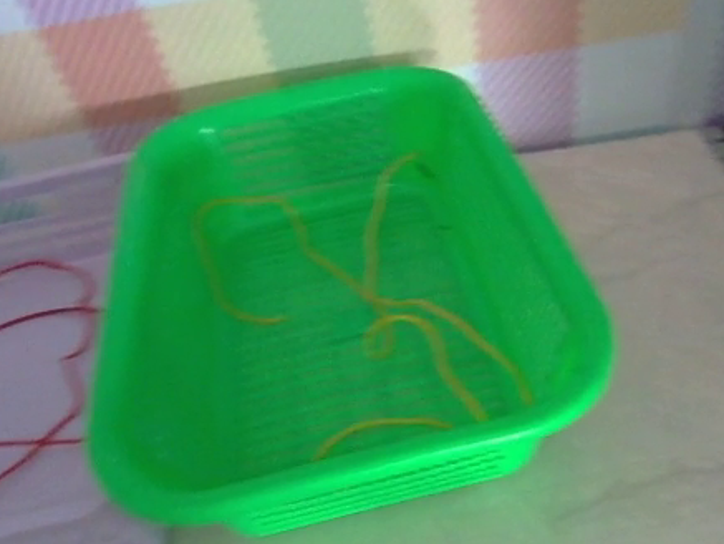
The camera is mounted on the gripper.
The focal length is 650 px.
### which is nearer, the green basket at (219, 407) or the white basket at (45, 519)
The white basket.

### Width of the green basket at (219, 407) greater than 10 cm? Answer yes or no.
Yes.

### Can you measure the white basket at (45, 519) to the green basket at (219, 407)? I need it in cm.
13.9 cm.

